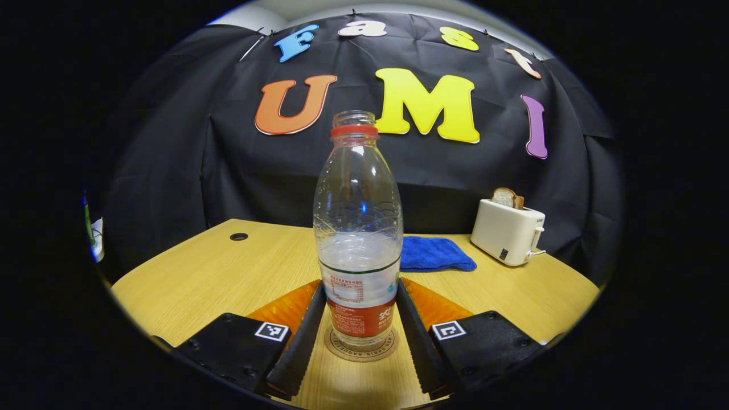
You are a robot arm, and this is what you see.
(1) Which of pixel [426, 83] and pixel [456, 276] is at the front, depth-wise?
Solution: Pixel [456, 276].
(2) Work out how far pixel [292, 91] is from the camera's viewpoint. A rough figure will do.
Solution: 19 in.
(3) What depth does the camera see pixel [474, 134] at? A rough figure will do.
Solution: 17 in.
(4) Give the 3D distance separating pixel [280, 190] and pixel [456, 276]. A rough figure will do.
Solution: 22 in.
(5) Okay, how far behind pixel [486, 203] does pixel [297, 191] sit? A rough figure will do.
Solution: 4 in.
(6) How far away from the viewer does pixel [280, 190] sit? A rough figure will do.
Solution: 21 in.
(7) How far is it from pixel [486, 203] over to pixel [426, 83]? A rough figure will do.
Solution: 18 in.
(8) Please compute the straight-line distance between pixel [474, 134] and pixel [292, 91]. A rough figure will do.
Solution: 25 in.
